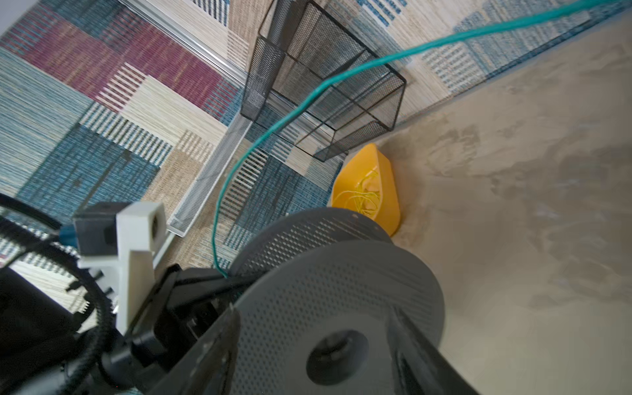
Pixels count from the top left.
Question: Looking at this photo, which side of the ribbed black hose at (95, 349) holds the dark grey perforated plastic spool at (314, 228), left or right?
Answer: right

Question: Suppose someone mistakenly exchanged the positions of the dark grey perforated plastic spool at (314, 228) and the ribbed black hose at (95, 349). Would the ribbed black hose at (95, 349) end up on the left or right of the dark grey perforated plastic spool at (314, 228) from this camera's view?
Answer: right

